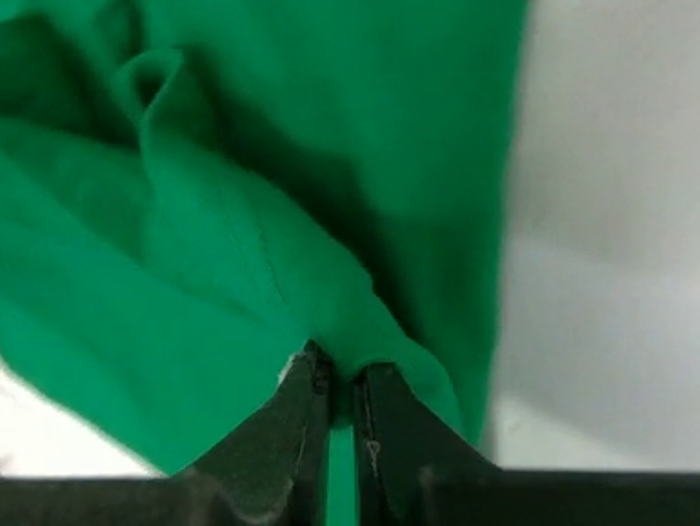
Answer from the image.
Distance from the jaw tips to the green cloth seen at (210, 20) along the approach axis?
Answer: 0.07 metres
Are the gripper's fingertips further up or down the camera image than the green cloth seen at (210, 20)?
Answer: down
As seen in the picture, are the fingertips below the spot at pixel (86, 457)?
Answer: no
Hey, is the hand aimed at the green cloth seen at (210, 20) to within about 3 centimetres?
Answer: no
